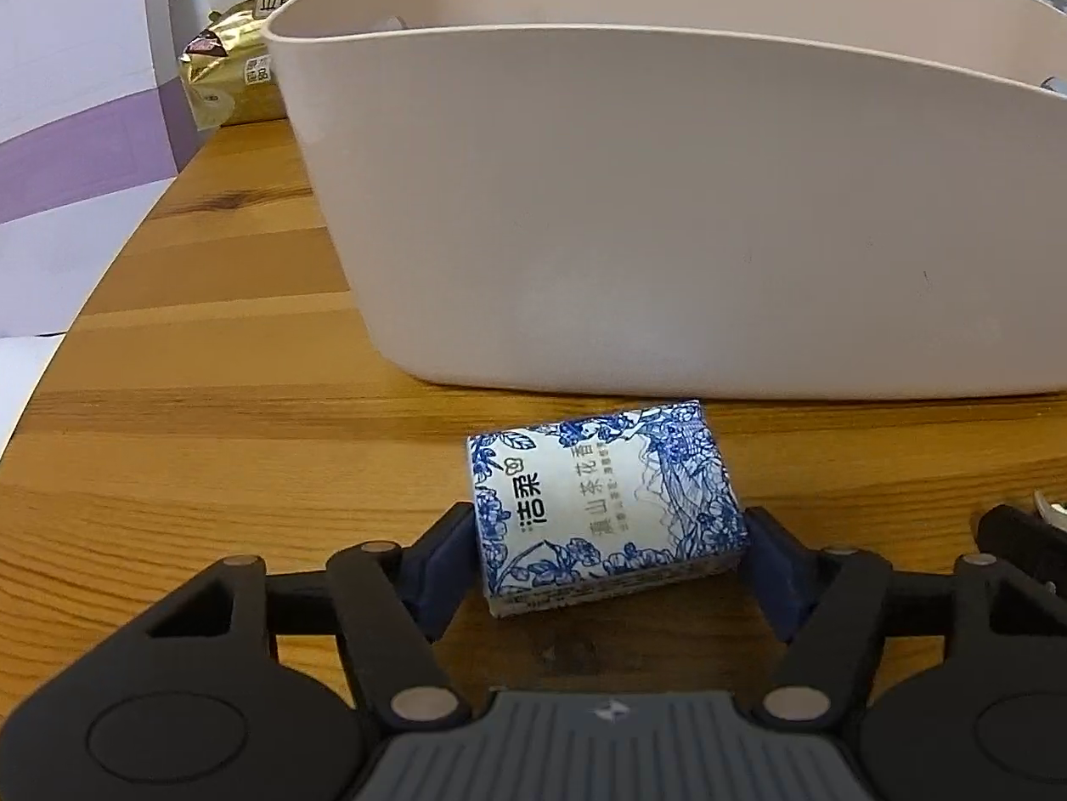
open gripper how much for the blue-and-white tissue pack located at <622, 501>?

0.059 metres

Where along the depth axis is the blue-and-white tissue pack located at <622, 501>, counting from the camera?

0.143 metres

